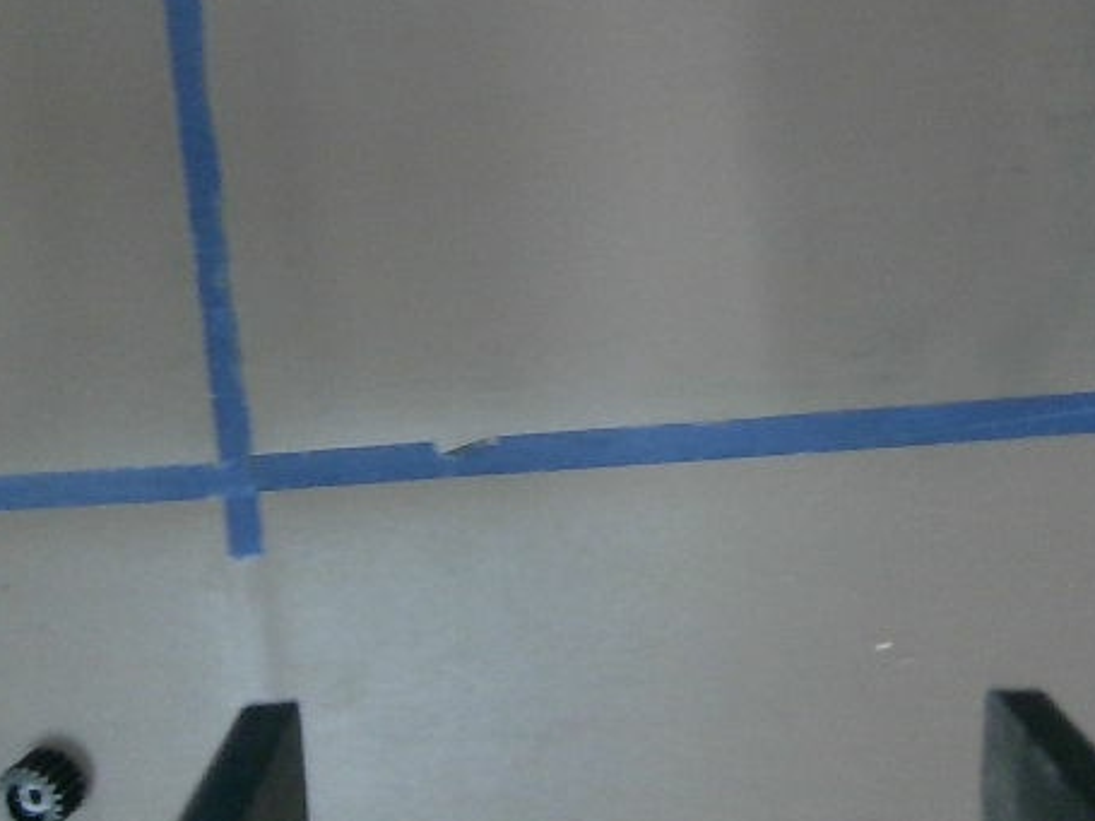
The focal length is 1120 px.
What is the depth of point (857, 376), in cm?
28.6
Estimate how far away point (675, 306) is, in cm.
29.0
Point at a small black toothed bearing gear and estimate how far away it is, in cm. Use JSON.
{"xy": [44, 788], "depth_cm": 33.1}
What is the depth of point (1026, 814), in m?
0.132
